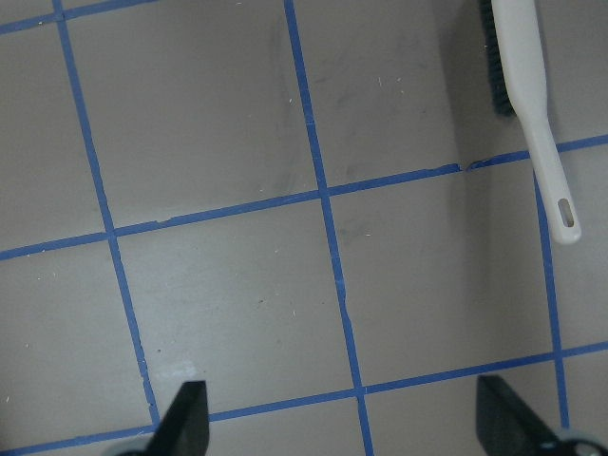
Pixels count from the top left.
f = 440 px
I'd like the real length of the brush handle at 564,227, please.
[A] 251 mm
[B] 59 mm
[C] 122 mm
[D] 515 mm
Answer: [C] 122 mm
